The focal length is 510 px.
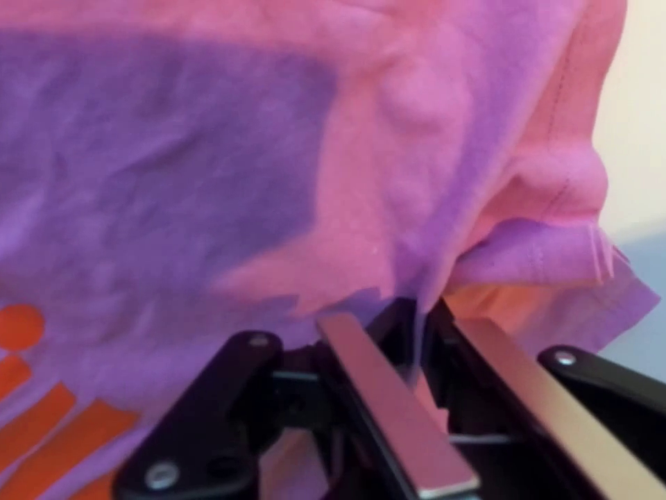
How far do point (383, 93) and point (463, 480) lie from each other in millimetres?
100

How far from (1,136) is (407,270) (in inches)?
4.33

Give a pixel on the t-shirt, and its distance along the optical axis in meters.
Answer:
[150, 174], 0.124 meters

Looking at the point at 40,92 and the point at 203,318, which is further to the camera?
the point at 203,318

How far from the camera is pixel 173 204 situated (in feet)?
0.423

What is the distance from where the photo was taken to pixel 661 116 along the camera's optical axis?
0.176m

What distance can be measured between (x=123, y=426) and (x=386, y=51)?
128 millimetres

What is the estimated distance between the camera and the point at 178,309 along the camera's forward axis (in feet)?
0.457

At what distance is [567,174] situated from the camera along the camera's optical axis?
0.156 m

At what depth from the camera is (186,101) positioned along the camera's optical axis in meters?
0.120

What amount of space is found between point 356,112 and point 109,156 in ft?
0.210

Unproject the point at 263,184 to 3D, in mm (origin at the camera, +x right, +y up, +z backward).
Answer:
(-18, 17, -135)

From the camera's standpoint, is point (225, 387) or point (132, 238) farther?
point (132, 238)

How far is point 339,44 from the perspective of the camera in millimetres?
127

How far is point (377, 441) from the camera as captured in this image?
0.087 metres

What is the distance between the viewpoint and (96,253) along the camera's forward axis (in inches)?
4.94

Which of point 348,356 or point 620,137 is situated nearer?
point 348,356

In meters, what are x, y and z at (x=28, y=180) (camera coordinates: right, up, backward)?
(-0.069, 0.016, -0.114)
